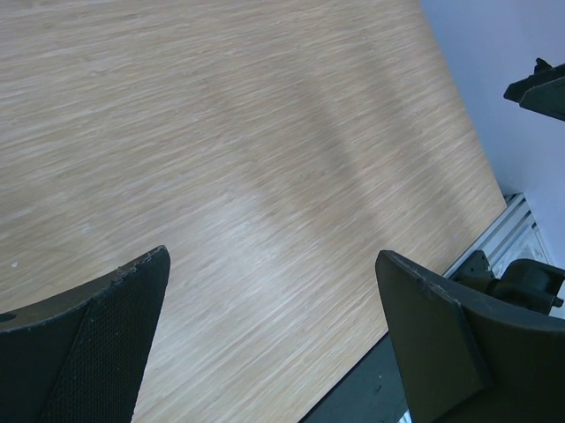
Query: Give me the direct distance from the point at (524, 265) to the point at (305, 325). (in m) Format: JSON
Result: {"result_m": 0.323}
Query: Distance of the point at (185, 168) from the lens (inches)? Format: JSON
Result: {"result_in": 15.3}
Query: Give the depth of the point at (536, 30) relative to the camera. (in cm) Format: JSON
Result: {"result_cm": 57.6}
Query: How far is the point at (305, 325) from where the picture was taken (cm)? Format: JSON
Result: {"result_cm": 43.6}
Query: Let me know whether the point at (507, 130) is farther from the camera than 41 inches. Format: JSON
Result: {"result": false}
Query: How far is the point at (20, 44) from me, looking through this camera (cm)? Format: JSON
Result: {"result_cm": 32.7}
